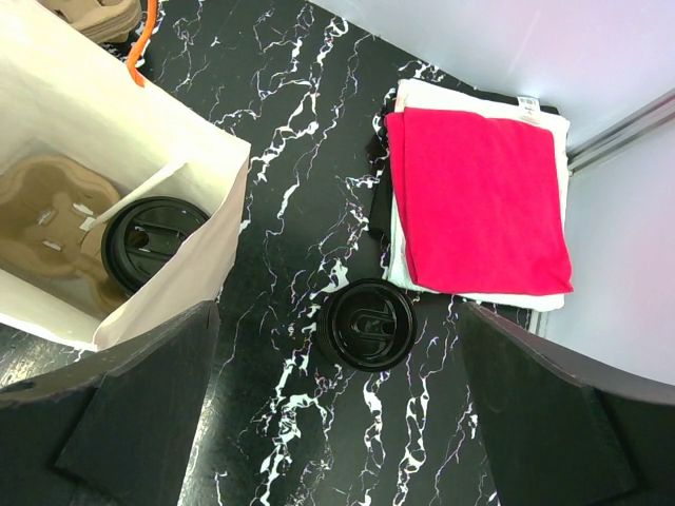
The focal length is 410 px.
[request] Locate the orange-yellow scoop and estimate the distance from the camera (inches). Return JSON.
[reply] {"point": null, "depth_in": null}
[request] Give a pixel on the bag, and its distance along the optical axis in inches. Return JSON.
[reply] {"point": [63, 95], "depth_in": 10}
